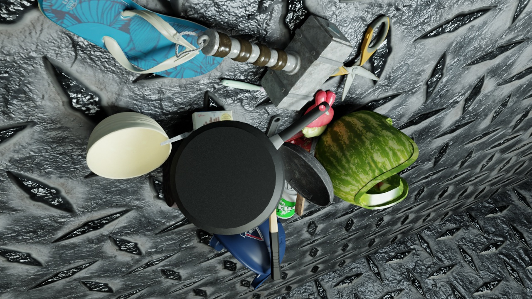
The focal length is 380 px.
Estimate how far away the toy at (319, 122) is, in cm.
93.3
